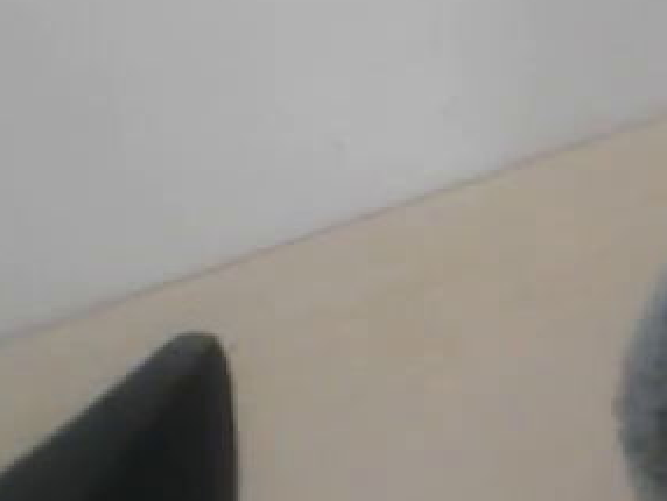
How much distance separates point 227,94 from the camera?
1.647 ft

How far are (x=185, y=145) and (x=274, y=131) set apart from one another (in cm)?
3.9

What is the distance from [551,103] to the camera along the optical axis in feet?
1.76

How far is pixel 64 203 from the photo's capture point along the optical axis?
1.734 ft

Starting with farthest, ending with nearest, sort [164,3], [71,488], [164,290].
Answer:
[164,290] > [164,3] > [71,488]

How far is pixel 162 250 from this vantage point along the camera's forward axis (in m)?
0.56

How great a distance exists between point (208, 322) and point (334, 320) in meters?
0.06

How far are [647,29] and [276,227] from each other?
0.655ft

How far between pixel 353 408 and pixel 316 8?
0.17 m

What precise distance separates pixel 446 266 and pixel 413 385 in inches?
2.66

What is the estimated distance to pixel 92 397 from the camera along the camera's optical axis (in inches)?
21.06

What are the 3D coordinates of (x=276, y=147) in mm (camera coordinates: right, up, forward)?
(-26, 47, 527)

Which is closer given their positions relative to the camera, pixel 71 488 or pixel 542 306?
pixel 71 488

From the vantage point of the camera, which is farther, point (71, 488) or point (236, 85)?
point (236, 85)

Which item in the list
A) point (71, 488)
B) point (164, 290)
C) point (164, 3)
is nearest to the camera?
point (71, 488)

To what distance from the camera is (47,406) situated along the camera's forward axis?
538mm

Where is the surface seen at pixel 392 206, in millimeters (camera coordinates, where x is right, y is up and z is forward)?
(29, 21, 562)

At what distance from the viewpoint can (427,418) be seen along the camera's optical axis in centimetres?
46.6

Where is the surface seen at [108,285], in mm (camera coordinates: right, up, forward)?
(-104, -15, 565)

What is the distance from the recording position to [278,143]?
525 mm

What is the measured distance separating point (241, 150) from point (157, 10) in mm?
81

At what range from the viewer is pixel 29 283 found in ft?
1.82
